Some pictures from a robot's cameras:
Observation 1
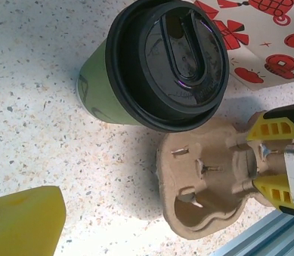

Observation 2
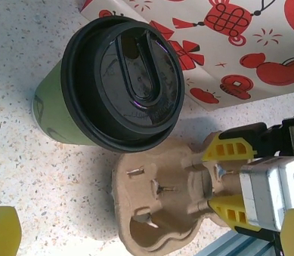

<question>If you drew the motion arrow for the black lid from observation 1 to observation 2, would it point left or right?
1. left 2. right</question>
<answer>1</answer>
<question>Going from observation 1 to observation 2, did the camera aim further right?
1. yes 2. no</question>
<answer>1</answer>
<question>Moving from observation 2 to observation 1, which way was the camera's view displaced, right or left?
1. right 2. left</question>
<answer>2</answer>
